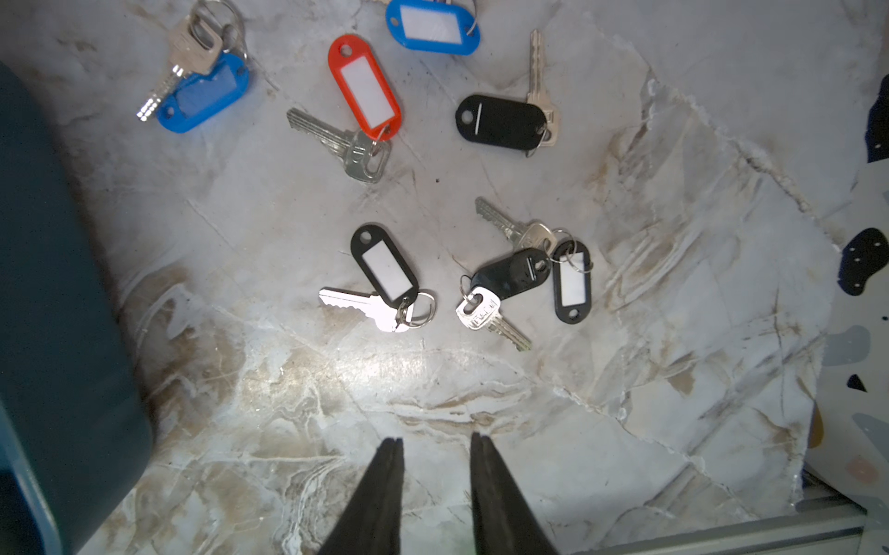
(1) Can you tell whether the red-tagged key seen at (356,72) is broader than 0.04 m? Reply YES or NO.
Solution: NO
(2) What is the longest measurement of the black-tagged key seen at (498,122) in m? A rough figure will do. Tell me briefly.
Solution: Estimated 0.05 m.
